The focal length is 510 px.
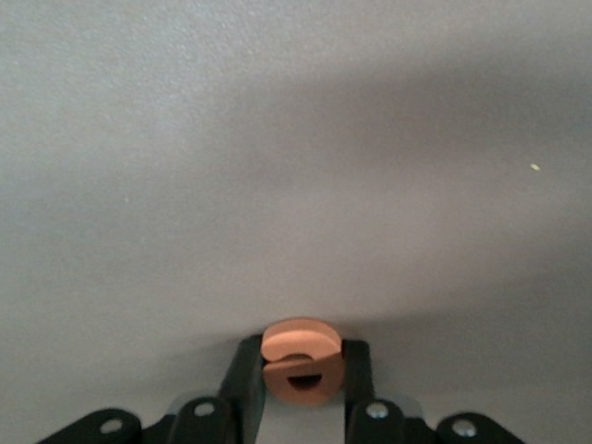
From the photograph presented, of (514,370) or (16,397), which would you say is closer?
(514,370)

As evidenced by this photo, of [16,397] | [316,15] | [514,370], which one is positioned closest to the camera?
[316,15]

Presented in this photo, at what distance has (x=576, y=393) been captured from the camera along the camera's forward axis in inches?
6.02

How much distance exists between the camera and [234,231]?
15.4 centimetres

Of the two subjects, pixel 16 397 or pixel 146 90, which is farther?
pixel 16 397

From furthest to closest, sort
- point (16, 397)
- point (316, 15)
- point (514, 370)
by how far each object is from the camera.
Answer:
point (16, 397) > point (514, 370) > point (316, 15)

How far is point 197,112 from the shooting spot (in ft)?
0.478

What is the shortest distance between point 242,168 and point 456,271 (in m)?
0.069

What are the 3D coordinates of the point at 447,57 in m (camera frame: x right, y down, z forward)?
(0.041, -0.044, 0.131)

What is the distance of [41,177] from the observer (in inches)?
6.23

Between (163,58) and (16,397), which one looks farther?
(16,397)

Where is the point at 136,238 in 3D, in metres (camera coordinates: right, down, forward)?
(-0.048, 0.005, 0.159)

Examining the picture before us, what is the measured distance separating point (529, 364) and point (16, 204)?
0.163 meters

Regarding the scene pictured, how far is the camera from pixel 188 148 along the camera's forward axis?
0.489 feet

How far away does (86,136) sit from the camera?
153mm

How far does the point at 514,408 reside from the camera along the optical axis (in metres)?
0.158

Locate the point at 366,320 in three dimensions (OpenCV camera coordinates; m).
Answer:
(0.022, 0.030, 0.156)

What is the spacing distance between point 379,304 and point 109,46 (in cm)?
10.7

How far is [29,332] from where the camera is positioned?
17.4 centimetres

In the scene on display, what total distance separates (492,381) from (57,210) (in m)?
0.143

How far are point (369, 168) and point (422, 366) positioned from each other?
64 millimetres

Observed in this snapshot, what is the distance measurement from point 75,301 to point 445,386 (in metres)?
0.119

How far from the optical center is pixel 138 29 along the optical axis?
14.2 centimetres
